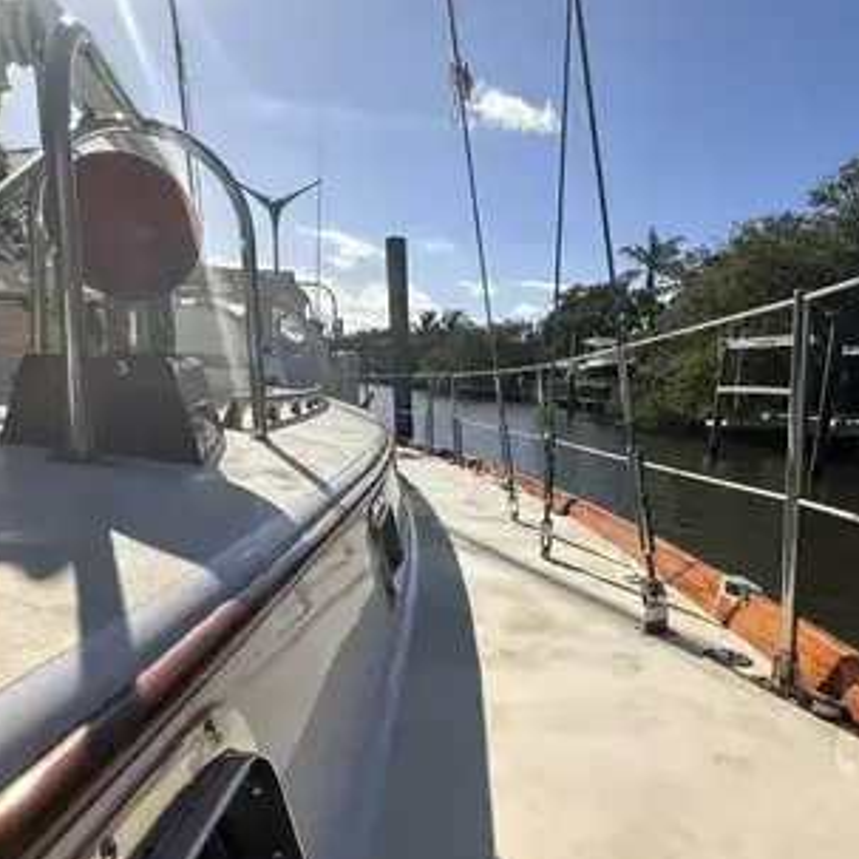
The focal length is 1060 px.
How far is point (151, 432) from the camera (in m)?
1.845
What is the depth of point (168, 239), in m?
2.374
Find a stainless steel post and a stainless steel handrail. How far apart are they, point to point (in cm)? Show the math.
Stainless steel post: pixel (66, 225), depth ≈ 164.2 cm
Stainless steel handrail: pixel (66, 222), depth ≈ 164.1 cm
Difference in the image plane ≈ 0.4 cm
Depth difference = 164.2 - 164.1 = 0.1 cm
Total distance = √(difference in the image plane² + depth difference²) = √(0.4² + 0.1²) = 0.4 cm
